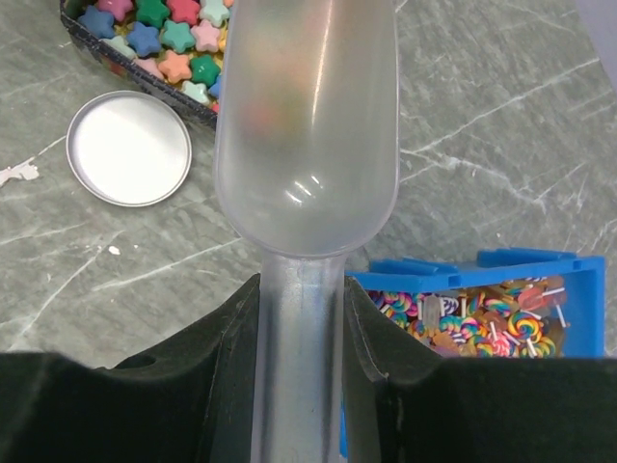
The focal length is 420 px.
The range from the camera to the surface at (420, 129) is 0.419 meters.
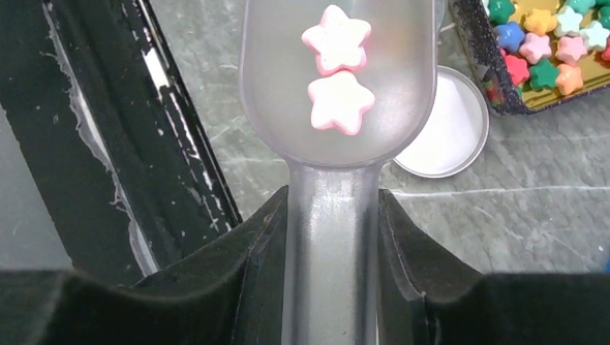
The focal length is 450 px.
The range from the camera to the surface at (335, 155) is 0.120 meters.
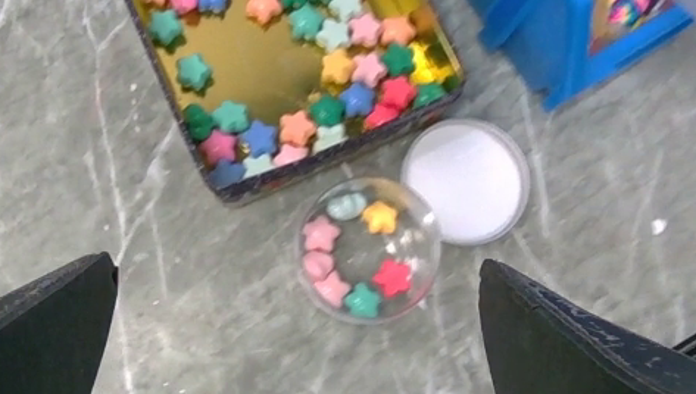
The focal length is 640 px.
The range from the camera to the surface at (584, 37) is 0.363 meters.
